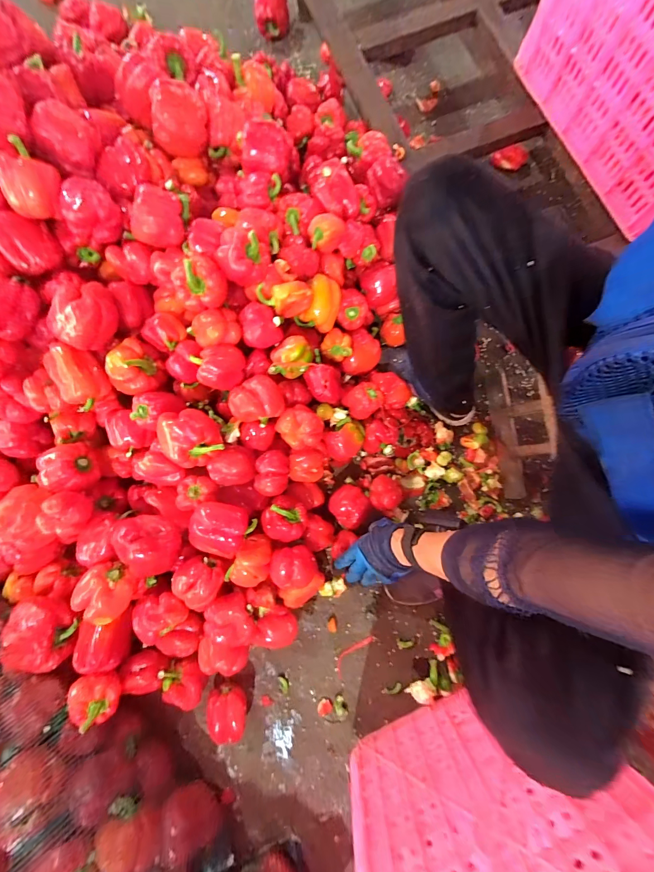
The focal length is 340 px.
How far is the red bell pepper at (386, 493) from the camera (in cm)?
65.7
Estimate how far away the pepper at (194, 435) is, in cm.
53.3
